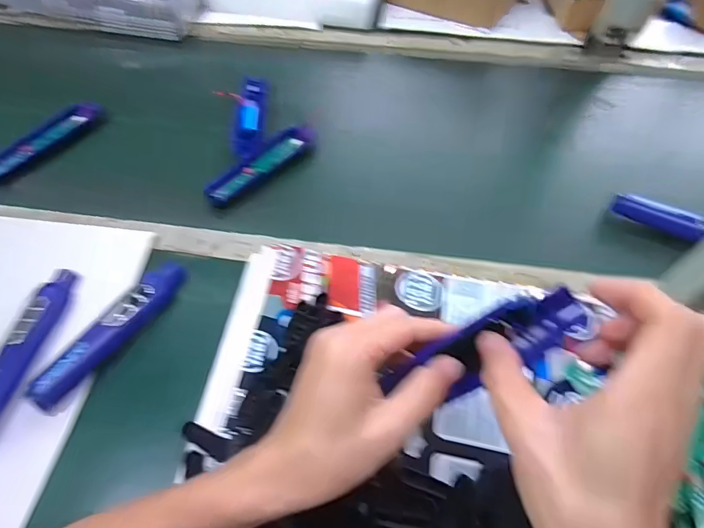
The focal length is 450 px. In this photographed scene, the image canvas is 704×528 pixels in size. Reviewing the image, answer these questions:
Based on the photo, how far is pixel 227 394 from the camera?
385 mm

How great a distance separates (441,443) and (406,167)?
0.68 m

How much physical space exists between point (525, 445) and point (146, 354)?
0.34 metres

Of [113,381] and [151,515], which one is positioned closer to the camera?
[151,515]

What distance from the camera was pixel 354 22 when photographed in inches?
29.67

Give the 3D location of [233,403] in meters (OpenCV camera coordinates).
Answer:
(-0.103, 0.121, 0.382)

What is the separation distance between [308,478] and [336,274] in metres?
0.24

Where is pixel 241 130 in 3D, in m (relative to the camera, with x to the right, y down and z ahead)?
(-0.147, -0.177, 0.587)

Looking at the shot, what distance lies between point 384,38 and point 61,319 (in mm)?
643

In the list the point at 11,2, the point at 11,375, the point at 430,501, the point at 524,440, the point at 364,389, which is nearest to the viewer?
the point at 524,440

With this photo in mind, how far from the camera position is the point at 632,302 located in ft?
0.73

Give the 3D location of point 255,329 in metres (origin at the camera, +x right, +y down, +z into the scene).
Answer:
(-0.092, 0.062, 0.420)

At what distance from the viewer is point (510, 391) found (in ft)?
0.78

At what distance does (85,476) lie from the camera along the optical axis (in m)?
0.36

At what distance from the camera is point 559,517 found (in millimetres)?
206

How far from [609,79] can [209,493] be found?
0.83 m

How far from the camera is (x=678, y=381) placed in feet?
0.67

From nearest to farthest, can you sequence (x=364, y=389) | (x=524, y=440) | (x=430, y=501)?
(x=524, y=440) → (x=364, y=389) → (x=430, y=501)

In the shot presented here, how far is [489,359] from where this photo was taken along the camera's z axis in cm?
25.5

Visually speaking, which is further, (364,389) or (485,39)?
(485,39)

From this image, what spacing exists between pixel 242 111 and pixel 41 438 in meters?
0.45

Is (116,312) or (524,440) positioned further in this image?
(116,312)

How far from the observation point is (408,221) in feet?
3.30
